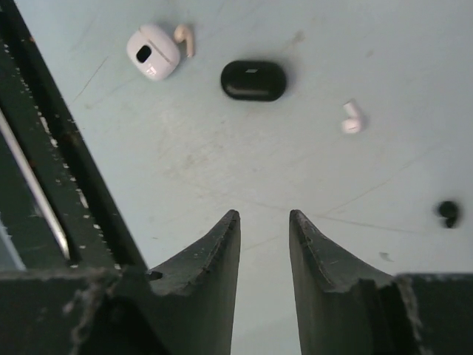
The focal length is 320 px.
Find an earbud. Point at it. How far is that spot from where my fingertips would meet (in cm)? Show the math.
Where the fingertips would meet: pixel (263, 216), depth ≈ 14.9 cm
Earbud: pixel (182, 35), depth ≈ 32.5 cm
Ahead = object depth - fingertip depth = 32.5 - 14.9 = 17.6 cm
Right of the fingertips ≈ -8.4 cm
Down from the fingertips ≈ -16.5 cm
Distance = √(ahead² + right² + down²) = √(17.6² + (-8.4)² + (-16.5)²) = 25.5 cm
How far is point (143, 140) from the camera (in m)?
0.355
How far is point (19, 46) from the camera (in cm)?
37.2
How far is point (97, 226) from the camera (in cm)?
37.6
